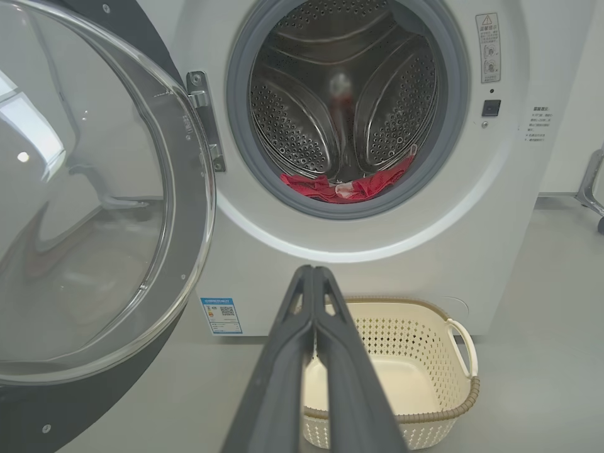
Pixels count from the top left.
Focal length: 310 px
Prompt: Measure how much further back the point at (508, 291) is relative to the point at (467, 108).
Response: It's 317 millimeters farther away.

Prompt: Determine whether the point at (280, 280) is located at a distance greater than 400 millimeters from the camera.
Response: Yes.

Prompt: What is the depth value of the point at (421, 376)?
Response: The depth is 543 millimeters.

Prompt: Would you say the point at (170, 27) is behind the point at (453, 432), depth-wise, from the camera's view?
Response: No.

Prompt: Between the point at (453, 432) and the point at (170, 27), what's the distance?
Response: About 702 millimeters apart.

